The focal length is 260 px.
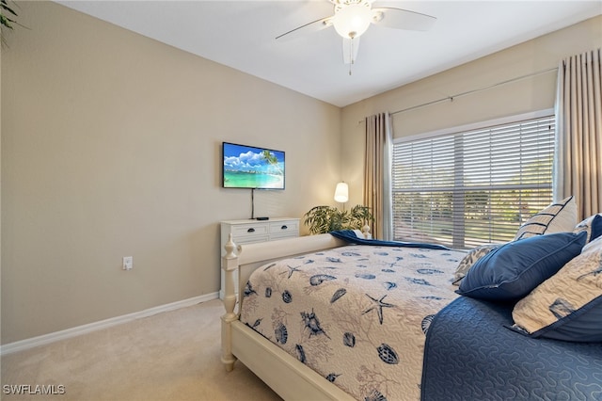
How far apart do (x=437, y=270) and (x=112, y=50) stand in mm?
3143

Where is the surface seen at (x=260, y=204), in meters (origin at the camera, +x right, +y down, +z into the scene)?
(-0.53, 0.06, 3.39)

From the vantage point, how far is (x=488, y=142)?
2.97 metres

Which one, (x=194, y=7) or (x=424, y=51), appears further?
(x=424, y=51)

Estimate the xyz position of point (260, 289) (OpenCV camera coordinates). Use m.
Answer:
(-0.24, 0.53, 1.54)

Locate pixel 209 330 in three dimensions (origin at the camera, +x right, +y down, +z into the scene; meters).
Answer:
(-0.77, 1.10, 2.20)

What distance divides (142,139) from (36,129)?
0.72 meters

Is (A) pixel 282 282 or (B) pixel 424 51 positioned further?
(B) pixel 424 51

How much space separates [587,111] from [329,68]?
2.43 metres

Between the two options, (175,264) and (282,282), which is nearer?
(282,282)

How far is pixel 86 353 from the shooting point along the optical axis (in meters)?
1.88

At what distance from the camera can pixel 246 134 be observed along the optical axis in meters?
3.25

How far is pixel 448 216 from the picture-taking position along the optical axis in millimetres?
3275

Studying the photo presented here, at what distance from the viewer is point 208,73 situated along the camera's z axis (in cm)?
293

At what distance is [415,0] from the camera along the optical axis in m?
2.07

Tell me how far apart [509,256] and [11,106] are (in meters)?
3.18

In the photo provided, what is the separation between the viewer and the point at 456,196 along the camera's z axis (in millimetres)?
3211

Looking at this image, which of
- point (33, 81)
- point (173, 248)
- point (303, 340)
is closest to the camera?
point (303, 340)

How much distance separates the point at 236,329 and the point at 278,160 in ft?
7.65

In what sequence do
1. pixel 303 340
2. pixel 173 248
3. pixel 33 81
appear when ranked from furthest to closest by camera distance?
pixel 173 248, pixel 33 81, pixel 303 340

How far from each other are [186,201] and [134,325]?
3.97 feet

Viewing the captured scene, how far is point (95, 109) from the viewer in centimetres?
226

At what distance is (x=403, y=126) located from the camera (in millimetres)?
3633
